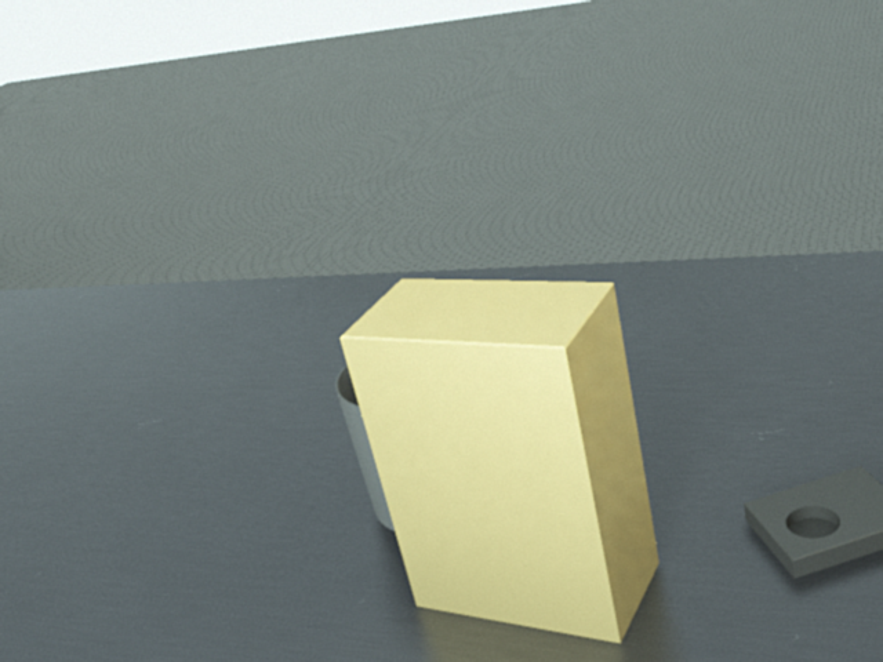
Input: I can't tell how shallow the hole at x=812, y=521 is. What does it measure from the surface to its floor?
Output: ~0.7cm
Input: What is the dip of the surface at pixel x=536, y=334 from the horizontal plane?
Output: ~0°
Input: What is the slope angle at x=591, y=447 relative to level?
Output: ~89°
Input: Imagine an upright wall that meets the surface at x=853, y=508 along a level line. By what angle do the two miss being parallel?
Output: ~90°
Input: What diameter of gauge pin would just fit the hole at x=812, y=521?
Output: ~2.5cm
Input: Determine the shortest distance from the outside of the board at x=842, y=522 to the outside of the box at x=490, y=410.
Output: ~5.1cm
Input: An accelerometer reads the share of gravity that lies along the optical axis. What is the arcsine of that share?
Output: ~26°
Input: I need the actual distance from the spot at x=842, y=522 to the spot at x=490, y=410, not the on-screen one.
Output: ~18.6cm
